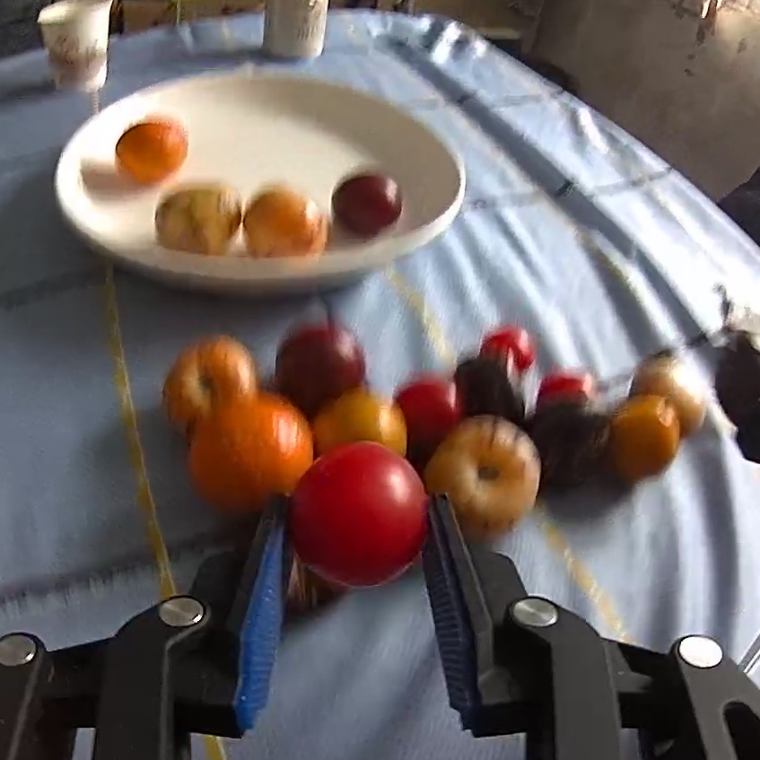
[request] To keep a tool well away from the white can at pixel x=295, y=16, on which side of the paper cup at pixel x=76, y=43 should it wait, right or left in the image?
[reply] left
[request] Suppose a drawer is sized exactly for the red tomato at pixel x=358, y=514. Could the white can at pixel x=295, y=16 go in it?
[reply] no
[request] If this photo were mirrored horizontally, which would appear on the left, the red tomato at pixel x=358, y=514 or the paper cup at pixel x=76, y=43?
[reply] the red tomato
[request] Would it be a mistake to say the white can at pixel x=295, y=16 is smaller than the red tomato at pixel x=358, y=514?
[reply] yes
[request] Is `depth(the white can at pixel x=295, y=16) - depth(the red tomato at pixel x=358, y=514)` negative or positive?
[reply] positive
